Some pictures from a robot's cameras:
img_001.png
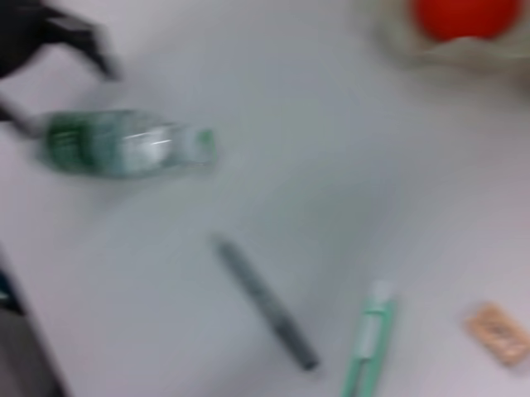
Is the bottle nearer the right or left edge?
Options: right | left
left

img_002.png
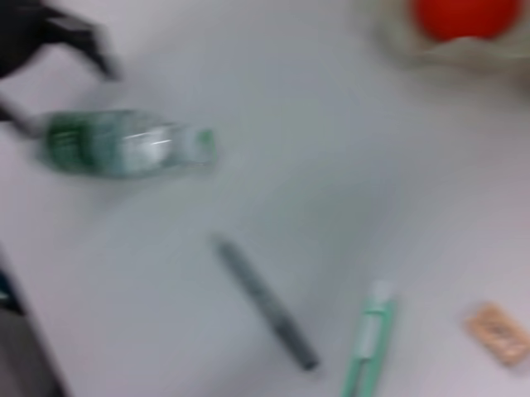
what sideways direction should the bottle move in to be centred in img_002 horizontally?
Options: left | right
right

